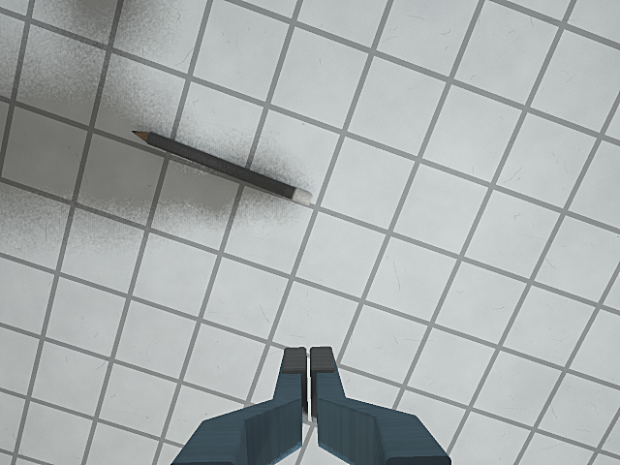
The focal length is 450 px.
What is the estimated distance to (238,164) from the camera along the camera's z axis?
12.51 inches

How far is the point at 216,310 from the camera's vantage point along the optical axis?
342mm

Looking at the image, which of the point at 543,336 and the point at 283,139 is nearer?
the point at 283,139

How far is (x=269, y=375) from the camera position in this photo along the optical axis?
0.35 meters

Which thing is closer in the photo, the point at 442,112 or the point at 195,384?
the point at 442,112

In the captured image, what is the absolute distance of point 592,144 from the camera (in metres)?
0.31

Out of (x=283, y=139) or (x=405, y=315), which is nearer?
(x=283, y=139)

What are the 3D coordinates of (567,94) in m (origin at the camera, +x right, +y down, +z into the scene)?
(0.174, -0.093, 0.303)

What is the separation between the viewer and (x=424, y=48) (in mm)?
299

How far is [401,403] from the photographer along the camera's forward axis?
1.170ft

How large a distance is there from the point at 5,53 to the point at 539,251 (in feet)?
1.31

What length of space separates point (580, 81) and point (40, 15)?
364 millimetres

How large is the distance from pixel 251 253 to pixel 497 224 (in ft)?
0.59

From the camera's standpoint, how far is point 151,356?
1.154 feet

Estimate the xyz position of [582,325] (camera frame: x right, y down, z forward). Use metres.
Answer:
(0.206, 0.071, 0.340)

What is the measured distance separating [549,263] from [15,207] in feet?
1.29

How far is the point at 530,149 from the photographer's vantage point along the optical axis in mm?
312
